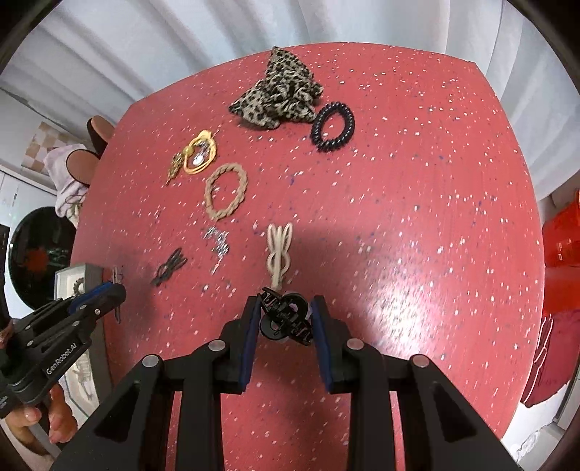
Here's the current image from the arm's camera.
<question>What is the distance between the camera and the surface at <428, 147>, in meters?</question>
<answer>0.169 m</answer>
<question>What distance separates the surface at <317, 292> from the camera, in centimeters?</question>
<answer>17.4 cm</answer>
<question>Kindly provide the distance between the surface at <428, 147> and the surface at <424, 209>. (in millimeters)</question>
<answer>70 mm</answer>
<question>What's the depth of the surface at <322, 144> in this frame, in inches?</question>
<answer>7.5 in</answer>
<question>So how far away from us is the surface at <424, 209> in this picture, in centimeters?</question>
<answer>16.1 cm</answer>
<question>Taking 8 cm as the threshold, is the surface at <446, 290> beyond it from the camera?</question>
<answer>Yes</answer>
